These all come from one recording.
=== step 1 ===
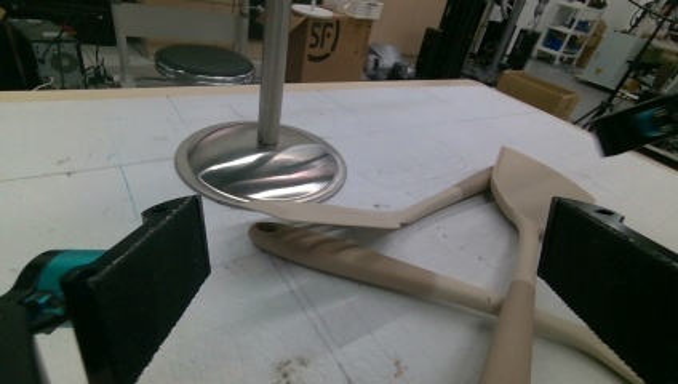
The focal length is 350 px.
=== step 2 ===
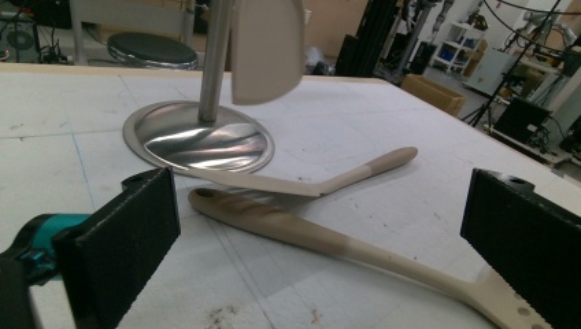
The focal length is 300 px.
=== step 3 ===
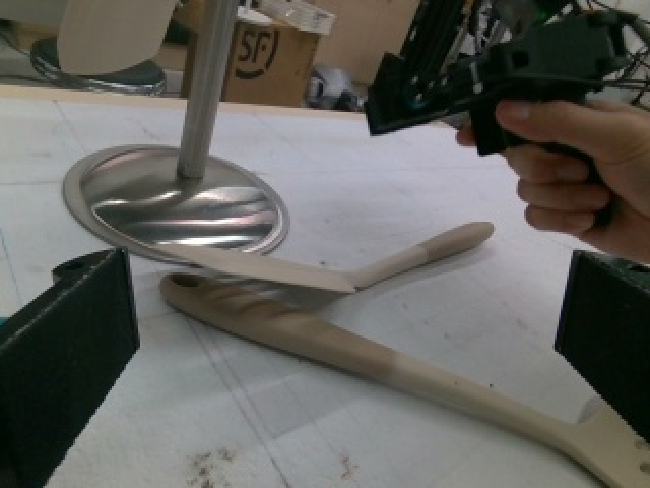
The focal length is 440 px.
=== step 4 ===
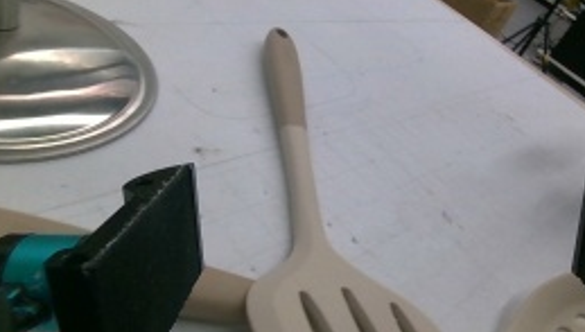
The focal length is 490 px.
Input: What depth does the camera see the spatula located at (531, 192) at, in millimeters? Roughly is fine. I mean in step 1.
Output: The spatula located at (531, 192) has a depth from the camera of 328 millimeters.
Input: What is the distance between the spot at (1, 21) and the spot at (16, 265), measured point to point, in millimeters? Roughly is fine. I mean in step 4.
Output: distance from the spot at (1, 21) to the spot at (16, 265) is roughly 201 millimeters
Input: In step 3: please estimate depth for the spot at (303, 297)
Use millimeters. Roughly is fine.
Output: From where the picture was taken, the spot at (303, 297) is about 258 millimeters away.
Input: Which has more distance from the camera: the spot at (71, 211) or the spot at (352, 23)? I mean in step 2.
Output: Of the two, the spot at (352, 23) and the spot at (71, 211), the farther is the spot at (352, 23).
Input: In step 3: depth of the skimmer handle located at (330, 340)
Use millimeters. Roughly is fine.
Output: Looking through the camera, the skimmer handle located at (330, 340) is about 213 millimeters away.
